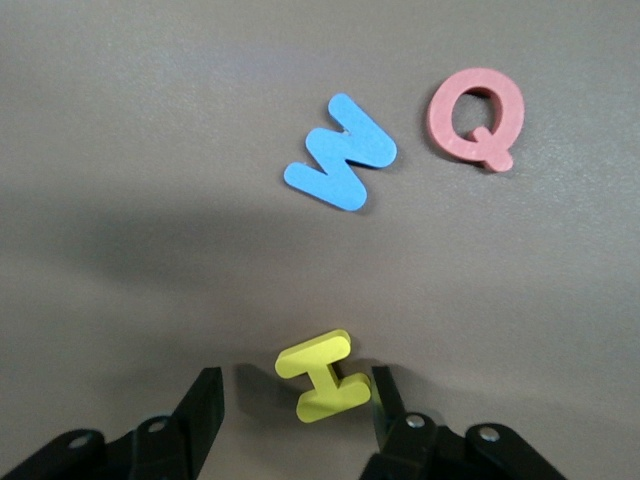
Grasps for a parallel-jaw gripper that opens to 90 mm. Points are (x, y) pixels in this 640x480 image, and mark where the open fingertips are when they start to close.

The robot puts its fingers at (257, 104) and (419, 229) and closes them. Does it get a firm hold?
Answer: Yes

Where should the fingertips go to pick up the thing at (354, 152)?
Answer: [[285, 119], [402, 197]]

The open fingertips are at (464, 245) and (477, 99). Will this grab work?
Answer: No

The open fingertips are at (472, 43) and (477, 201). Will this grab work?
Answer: Yes

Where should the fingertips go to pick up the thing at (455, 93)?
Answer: [[427, 57], [521, 193]]

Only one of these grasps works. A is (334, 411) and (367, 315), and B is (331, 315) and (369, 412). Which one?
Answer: B

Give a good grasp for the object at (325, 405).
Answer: [[302, 323], [346, 422]]

